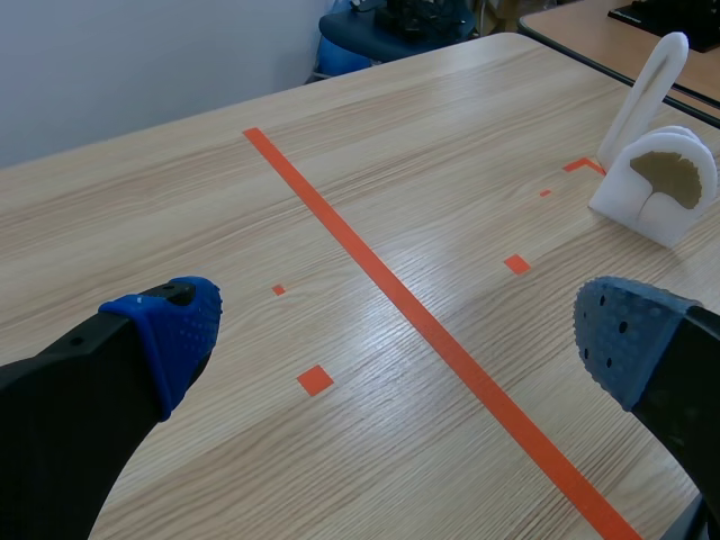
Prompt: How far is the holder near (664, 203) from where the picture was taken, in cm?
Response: The holder near (664, 203) is at a depth of 42.0 cm.

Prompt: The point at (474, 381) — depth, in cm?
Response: The point at (474, 381) sits 33.1 cm from the camera.

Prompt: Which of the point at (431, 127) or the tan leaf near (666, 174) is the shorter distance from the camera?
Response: Looking at the point at (431, 127) and the tan leaf near (666, 174), the camera sits closer to the tan leaf near (666, 174).

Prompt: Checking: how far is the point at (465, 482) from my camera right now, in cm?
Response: The estimated depth of the point at (465, 482) from the camera is 28.5 cm.

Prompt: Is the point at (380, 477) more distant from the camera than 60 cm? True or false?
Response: False.

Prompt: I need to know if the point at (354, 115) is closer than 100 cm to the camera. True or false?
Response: True.

